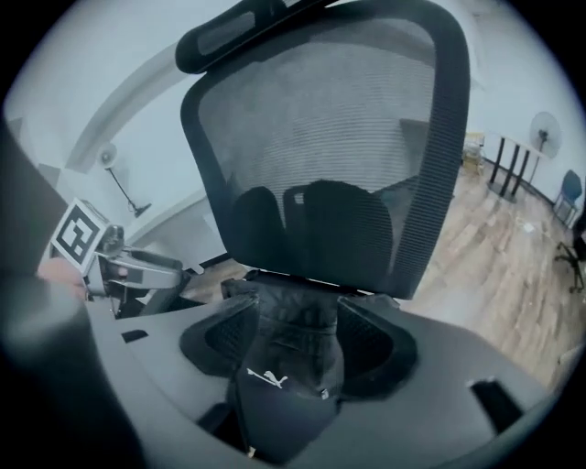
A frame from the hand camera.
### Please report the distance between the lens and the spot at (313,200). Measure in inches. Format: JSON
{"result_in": 8.0}

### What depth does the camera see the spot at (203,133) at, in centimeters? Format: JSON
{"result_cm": 23.9}

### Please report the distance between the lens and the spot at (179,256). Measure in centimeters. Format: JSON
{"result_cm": 99.4}

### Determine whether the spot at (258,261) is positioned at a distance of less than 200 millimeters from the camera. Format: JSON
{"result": false}

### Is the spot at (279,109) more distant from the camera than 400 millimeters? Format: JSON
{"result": false}

